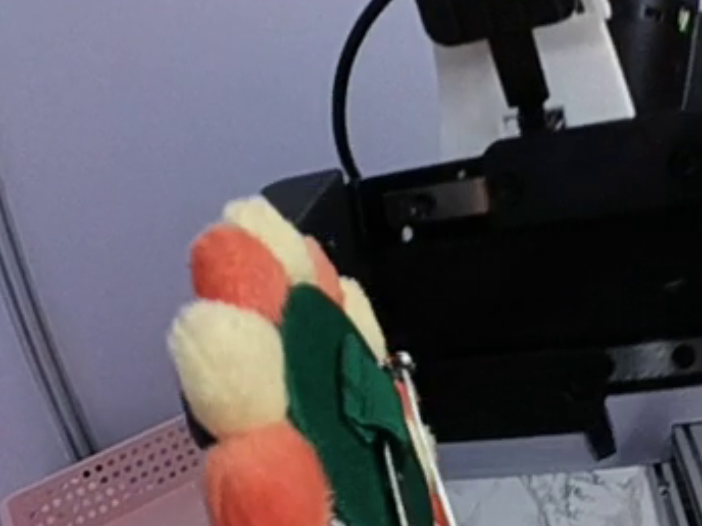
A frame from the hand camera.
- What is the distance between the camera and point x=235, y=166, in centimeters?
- 69.0 centimeters
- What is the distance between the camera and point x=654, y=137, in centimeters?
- 13.4 centimeters
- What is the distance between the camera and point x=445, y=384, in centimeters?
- 16.4 centimeters
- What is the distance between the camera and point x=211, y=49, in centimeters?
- 64.9 centimeters
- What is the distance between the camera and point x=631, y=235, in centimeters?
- 14.6 centimeters
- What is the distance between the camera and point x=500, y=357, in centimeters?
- 16.1 centimeters
